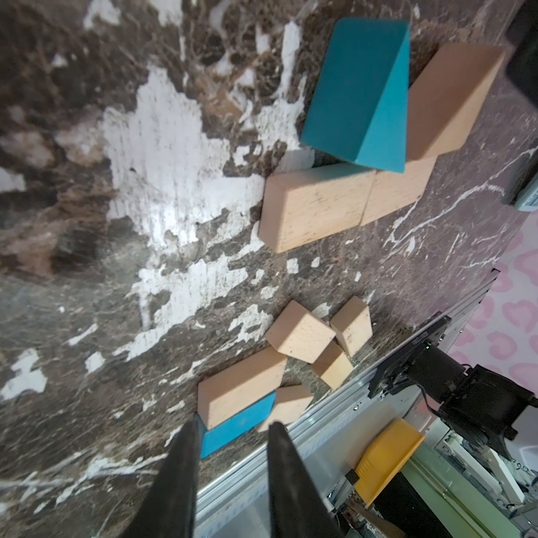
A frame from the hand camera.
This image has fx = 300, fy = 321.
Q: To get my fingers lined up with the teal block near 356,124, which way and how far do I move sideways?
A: 44 millimetres to the right
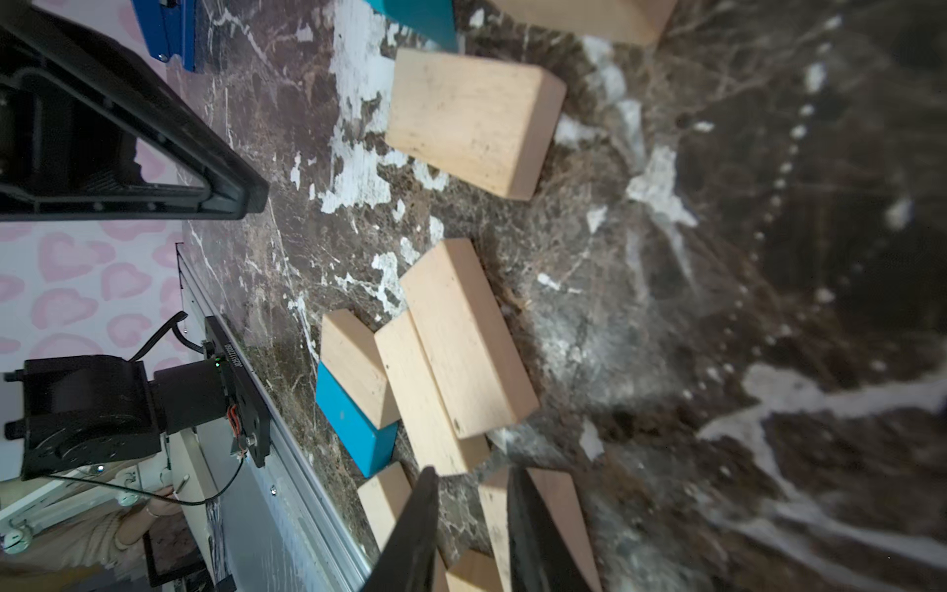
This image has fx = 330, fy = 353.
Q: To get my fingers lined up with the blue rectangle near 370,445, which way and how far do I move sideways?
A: 50 millimetres to the left
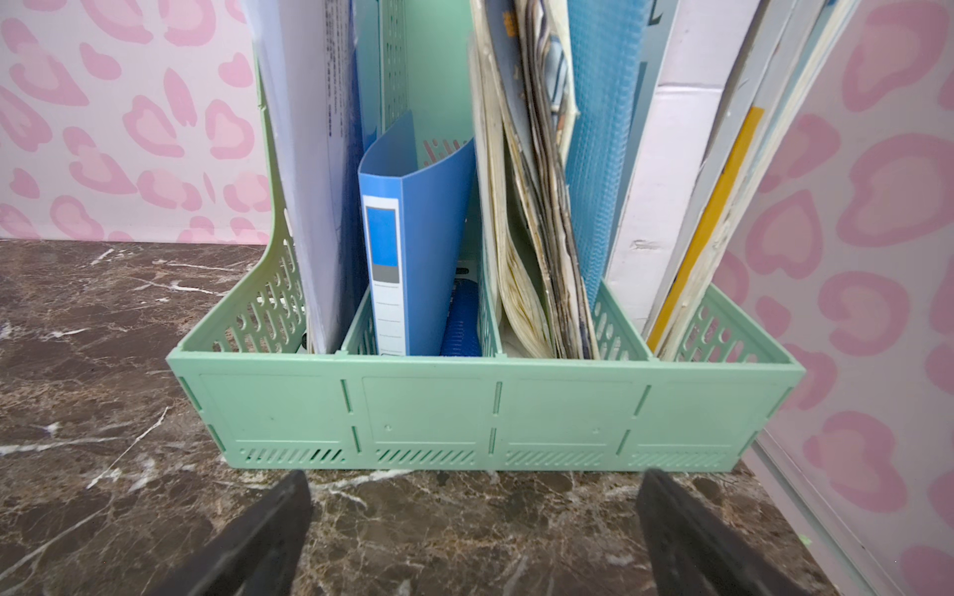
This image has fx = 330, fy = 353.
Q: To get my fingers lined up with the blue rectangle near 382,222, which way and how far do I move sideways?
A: 42 millimetres to the left
